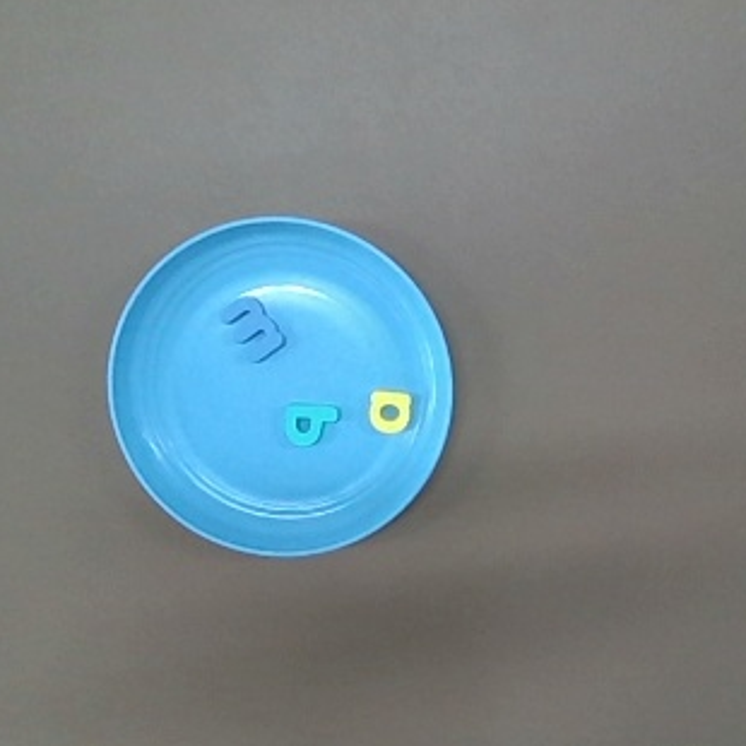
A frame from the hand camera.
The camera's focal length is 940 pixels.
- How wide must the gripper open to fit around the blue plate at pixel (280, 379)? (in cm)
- I'd put it at 20 centimetres.
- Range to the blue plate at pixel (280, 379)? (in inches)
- Close to 22 inches.
